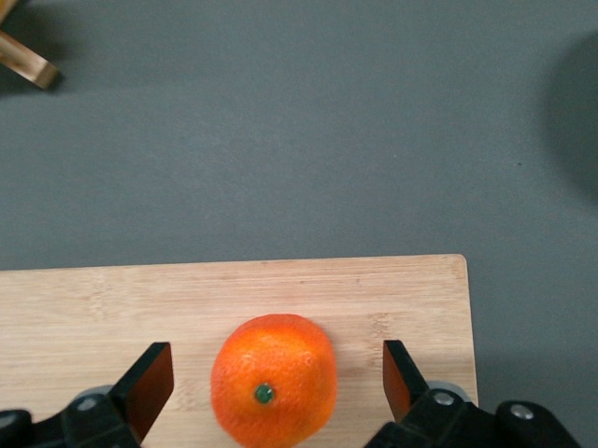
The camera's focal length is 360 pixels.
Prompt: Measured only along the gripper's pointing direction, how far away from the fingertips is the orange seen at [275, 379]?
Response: 7 millimetres

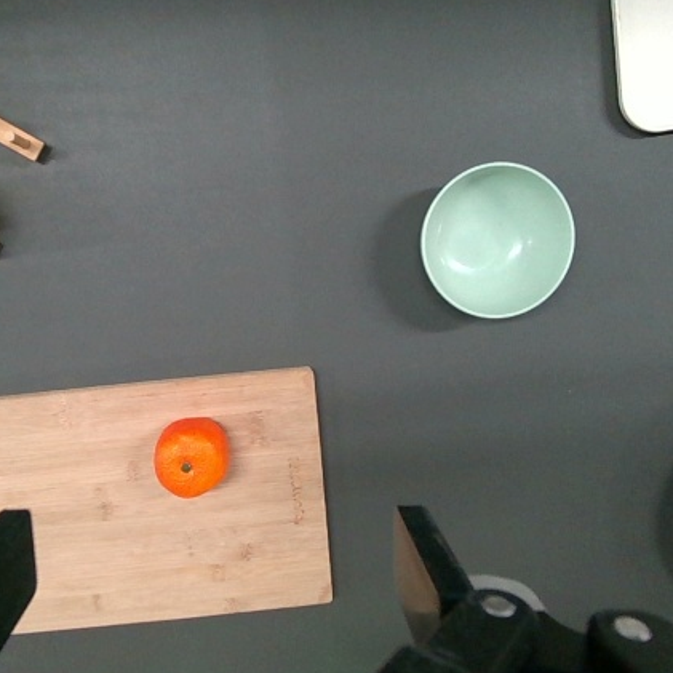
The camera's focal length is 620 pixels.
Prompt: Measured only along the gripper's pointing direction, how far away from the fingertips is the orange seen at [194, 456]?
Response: 366 millimetres

